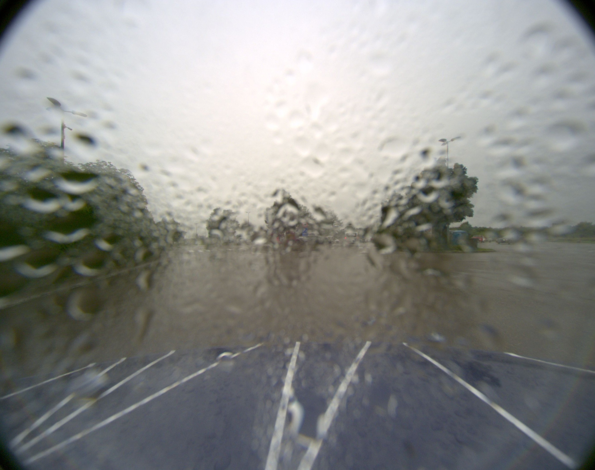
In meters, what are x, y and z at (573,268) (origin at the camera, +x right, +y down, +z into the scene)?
(11.92, 1.33, 9.07)

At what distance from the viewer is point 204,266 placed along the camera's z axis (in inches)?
468

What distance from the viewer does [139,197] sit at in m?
22.4

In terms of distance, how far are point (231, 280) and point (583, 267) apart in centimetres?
1477

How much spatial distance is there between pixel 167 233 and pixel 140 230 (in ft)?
32.2

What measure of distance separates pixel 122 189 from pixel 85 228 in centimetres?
1412

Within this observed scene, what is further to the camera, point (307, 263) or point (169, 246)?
point (169, 246)

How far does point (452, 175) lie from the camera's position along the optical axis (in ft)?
51.8

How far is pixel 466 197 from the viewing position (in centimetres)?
1602

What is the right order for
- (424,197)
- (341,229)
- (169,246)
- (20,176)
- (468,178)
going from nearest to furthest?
(20,176), (468,178), (424,197), (169,246), (341,229)

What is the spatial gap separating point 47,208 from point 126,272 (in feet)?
12.7

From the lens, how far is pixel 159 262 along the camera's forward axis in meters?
14.1

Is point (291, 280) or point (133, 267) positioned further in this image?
point (133, 267)

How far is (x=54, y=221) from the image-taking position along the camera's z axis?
305 inches

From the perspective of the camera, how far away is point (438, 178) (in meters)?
16.7

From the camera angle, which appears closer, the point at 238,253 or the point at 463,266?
the point at 463,266

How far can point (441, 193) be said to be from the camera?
1564 cm

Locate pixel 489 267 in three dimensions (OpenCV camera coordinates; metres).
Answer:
(8.82, 1.37, 9.64)

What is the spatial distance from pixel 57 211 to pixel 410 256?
18.5 meters

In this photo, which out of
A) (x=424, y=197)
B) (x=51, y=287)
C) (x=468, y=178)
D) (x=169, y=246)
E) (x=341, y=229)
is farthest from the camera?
(x=341, y=229)

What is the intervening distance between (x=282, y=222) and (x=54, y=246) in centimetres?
1832

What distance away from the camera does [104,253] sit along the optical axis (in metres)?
10.3

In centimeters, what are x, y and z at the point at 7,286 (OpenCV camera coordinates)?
(-854, 145, 613)
